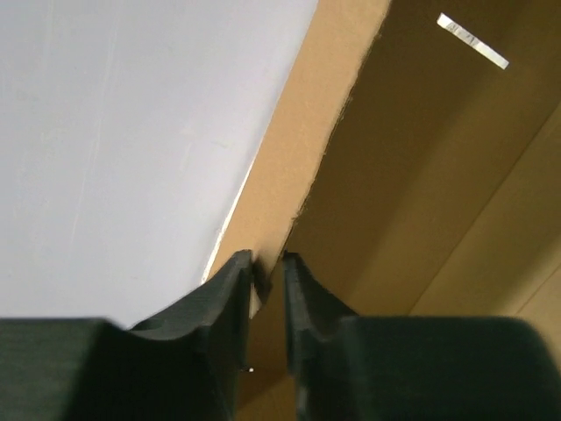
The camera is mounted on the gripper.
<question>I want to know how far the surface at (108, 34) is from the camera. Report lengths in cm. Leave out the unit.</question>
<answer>41</answer>
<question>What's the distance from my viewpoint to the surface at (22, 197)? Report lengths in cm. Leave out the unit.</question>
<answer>48</answer>
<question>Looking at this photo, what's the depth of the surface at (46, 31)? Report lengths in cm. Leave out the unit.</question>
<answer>38</answer>
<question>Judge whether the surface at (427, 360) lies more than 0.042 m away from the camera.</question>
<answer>no</answer>
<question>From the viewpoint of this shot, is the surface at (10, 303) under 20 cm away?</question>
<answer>no</answer>
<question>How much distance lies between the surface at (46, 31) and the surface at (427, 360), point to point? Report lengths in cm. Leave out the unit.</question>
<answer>50</answer>
